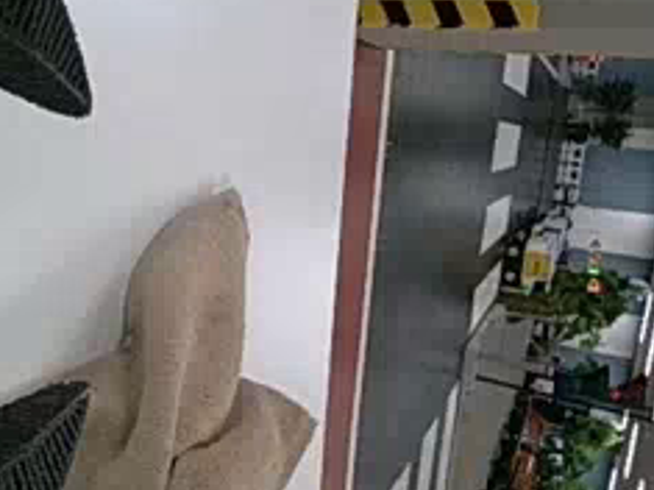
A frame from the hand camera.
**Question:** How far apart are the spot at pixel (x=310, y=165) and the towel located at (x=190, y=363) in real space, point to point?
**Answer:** 0.30 m

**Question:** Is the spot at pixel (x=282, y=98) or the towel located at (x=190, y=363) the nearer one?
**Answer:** the towel located at (x=190, y=363)

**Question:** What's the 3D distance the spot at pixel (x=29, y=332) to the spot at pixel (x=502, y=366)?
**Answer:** 8.97 m

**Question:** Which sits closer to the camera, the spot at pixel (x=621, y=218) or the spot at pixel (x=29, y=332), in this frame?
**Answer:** the spot at pixel (x=29, y=332)

